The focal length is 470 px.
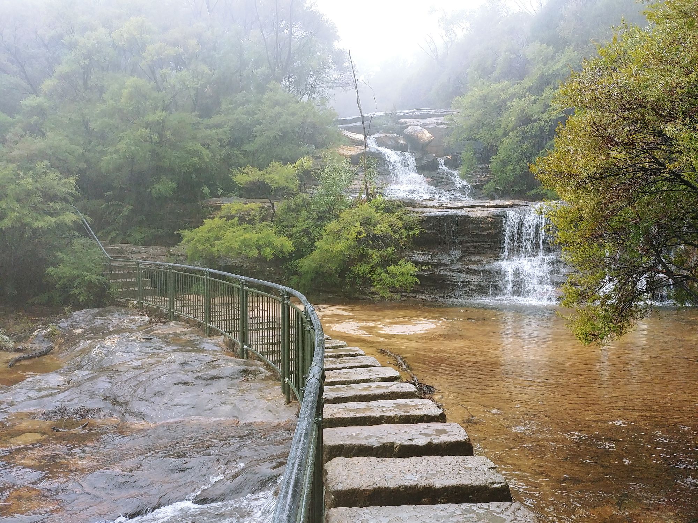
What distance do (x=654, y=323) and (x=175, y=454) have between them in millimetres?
12404

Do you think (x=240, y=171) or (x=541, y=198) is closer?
(x=240, y=171)

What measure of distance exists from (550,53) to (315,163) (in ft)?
53.6

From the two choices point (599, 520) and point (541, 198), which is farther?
point (541, 198)

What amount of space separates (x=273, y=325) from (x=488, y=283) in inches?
546

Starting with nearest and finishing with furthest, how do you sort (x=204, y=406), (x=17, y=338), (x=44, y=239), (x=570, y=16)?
(x=204, y=406) < (x=17, y=338) < (x=44, y=239) < (x=570, y=16)

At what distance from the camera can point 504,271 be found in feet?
59.9

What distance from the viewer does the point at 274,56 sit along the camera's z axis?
3366 cm

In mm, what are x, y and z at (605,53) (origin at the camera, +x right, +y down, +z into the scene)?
(3453, -2804, 6293)

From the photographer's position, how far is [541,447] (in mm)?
4738

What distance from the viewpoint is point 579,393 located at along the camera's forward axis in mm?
6480

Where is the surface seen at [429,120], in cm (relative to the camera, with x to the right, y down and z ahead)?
(594, -1045, 3450)

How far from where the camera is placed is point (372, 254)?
1728 cm

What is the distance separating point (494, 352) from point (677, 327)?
19.9 feet

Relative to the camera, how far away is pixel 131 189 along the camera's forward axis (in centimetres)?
2356

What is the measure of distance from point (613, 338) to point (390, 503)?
531cm

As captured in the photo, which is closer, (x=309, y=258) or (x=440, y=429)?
(x=440, y=429)

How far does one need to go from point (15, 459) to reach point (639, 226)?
7113mm

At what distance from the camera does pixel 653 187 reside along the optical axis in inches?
220

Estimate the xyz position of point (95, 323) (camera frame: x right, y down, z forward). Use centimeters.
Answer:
(-558, 136, 1028)

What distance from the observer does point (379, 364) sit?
17.2 ft

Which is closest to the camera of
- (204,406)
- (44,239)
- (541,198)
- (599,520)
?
(599,520)

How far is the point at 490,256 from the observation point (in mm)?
18969
